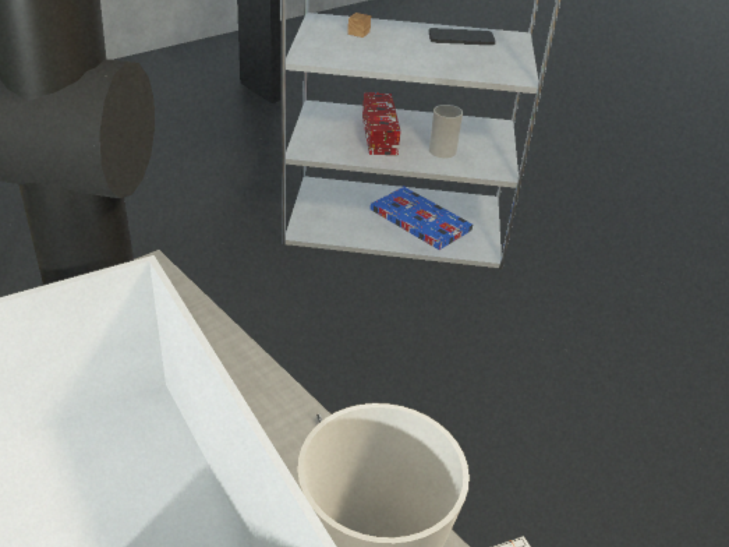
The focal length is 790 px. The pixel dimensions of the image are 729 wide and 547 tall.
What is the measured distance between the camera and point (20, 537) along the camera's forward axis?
484mm

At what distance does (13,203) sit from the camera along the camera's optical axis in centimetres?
203.8

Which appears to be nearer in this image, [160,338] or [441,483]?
[441,483]

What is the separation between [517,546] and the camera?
1.333ft

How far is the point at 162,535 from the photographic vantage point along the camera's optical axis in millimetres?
493

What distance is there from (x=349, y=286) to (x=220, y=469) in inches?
53.14

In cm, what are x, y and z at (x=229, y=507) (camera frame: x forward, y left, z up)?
(51.2, 8.8, -15.2)

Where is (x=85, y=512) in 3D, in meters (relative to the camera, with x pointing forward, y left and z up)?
(0.501, 0.178, -0.153)

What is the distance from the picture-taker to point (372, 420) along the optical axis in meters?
0.45

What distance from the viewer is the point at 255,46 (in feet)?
8.24

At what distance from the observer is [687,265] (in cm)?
200.3

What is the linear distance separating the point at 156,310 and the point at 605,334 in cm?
141.4

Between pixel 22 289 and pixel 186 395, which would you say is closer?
pixel 186 395

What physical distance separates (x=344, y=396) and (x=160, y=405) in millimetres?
1020

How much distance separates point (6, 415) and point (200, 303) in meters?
0.19

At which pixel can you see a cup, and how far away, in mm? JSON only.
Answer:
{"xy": [385, 496], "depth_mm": 483}

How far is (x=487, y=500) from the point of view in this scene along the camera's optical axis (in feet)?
4.62
